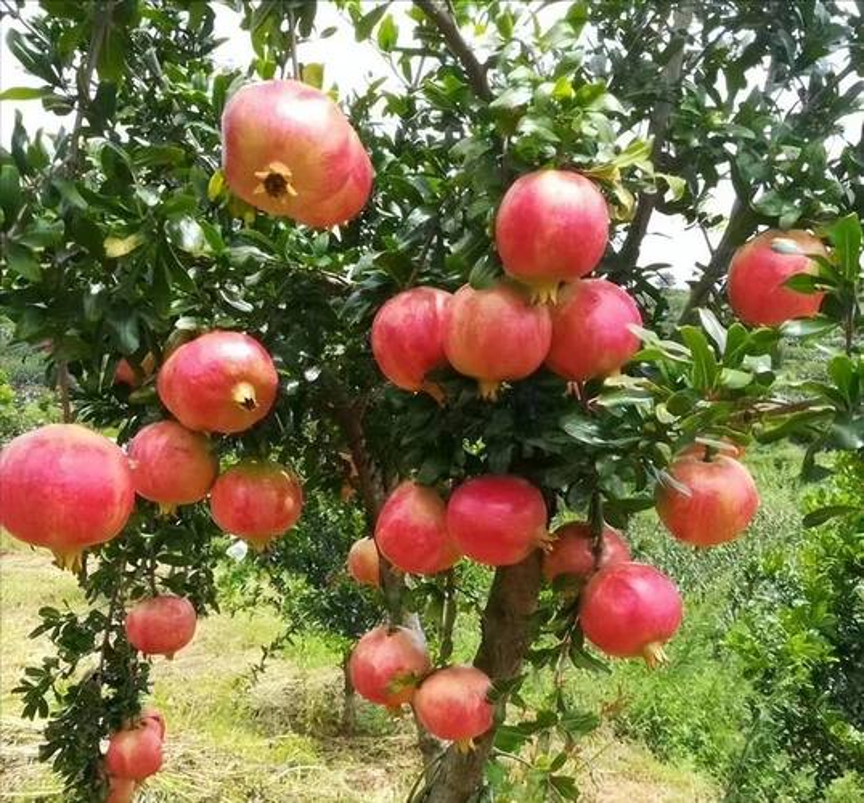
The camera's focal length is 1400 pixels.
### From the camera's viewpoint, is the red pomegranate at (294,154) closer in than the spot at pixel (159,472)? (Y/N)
Y

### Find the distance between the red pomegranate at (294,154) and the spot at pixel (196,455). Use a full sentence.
The red pomegranate at (294,154) and the spot at pixel (196,455) are 30.8 cm apart.

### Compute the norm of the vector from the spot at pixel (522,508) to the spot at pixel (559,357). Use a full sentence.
The spot at pixel (522,508) and the spot at pixel (559,357) sit about 10.8 cm from each other.

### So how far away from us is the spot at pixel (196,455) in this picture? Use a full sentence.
Along the camera's viewing axis, the spot at pixel (196,455) is 107.4 cm out.

